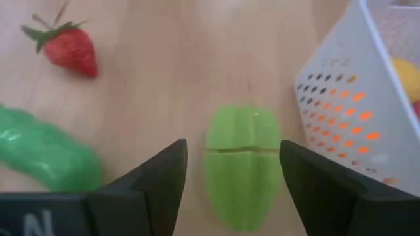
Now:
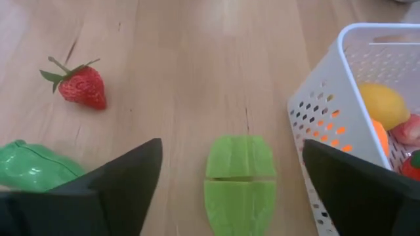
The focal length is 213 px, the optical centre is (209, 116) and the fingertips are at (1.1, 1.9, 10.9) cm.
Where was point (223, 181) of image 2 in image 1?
[225, 153]
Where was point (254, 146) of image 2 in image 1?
[260, 118]
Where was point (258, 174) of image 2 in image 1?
[262, 147]
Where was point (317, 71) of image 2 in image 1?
[330, 36]
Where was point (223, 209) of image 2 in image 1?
[225, 183]
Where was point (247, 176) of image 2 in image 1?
[252, 148]
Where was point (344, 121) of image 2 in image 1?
[361, 86]
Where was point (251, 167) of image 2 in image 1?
[255, 140]
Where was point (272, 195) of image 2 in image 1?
[275, 168]
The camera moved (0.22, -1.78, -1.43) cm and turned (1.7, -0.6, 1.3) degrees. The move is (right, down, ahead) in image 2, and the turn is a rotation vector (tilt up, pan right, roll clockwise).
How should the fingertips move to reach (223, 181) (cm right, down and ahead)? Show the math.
Same point in image 1: (225, 153)
Lens distortion: small
Corrected for the turn = (225, 153) rotated by (-1.7, 0.6, -1.3) degrees = (228, 159)
Parallax in y = 159 - 181 = -22 px
Pixels from centre = 159 - 116 = 43 px
Depth = (focal length × move down - pixels from centre × move ahead) / parallax = (213 × (-1.78) - 43 × (-1.43)) / (-22) = (-379.14 - (-61.49)) / (-22) = -317.65 / (-22) = 14.4 cm
Right of the camera = (x - centre x) × depth / focal length = (223 - 209) × 14.4 / 213 = 0.9 cm
Down from the camera = (y - centre y) × depth / focal length = (181 - 116) × 14.4 / 213 = 4.4 cm
Offset = (right, down, depth) - fingertips = (0.9, 4.4, 14.4) - (1.1, 1.9, 10.9) = (-0.2, 2.5, 3.5) cm
Between the fingers? no
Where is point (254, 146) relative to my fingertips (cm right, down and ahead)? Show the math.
Same point in image 1: (260, 118)
Lens distortion: small
Corrected for the turn = (260, 118) rotated by (-1.7, 0.6, -1.3) degrees = (263, 123)
Parallax in y = 123 - 146 = -23 px
Pixels from centre = 123 - 116 = 7 px
Depth = (focal length × move down - pixels from centre × move ahead) / parallax = (213 × (-1.78) - 7 × (-1.43)) / (-23) = (-379.14 - (-10.01)) / (-23) = -369.13 / (-23) = 16.0 cm
Right of the camera = (x - centre x) × depth / focal length = (254 - 209) × 16.0 / 213 = 3.4 cm
Down from the camera = (y - centre y) × depth / focal length = (146 - 116) × 16.0 / 213 = 2.3 cm
Offset = (right, down, depth) - fingertips = (3.4, 2.3, 16.0) - (1.1, 1.9, 10.9) = (2.3, 0.4, 5.1) cm
Between the fingers? no
